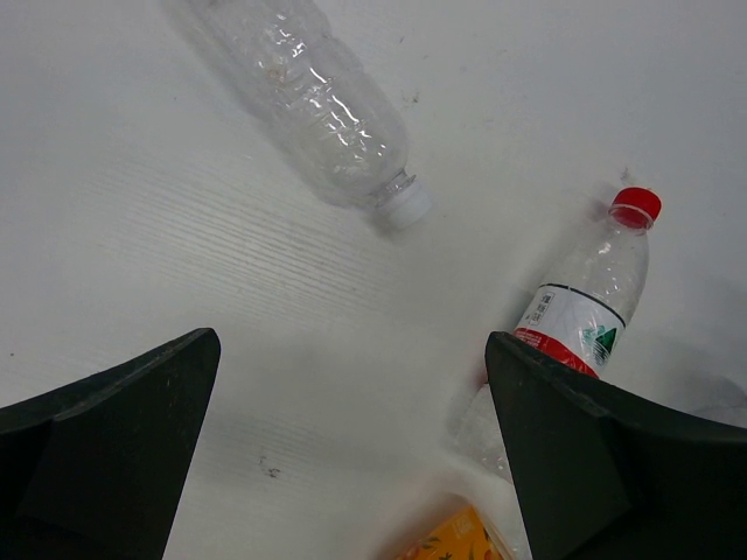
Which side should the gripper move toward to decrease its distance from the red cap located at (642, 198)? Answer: right
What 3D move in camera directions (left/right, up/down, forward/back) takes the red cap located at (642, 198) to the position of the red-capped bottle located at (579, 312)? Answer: left: 2.5 inches / down: 3.1 inches / back: 1.4 inches
